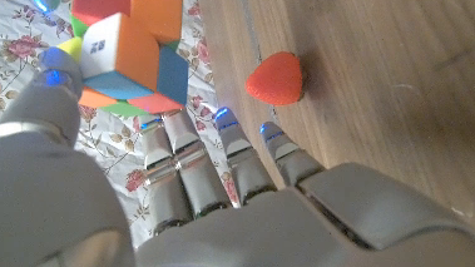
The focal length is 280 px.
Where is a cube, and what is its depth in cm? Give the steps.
Pixel: (118, 48)
Edges: (82, 56), (158, 56)
Size in pixels = 158 − 82 = 76 px
Actual size ≈ 3.2 cm
Depth = focal length × actual size / size in pixels = 280 × 3.2 / 76 = 11.8 cm
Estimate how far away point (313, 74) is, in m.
0.22
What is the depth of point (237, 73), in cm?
41.7
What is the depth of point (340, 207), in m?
0.07
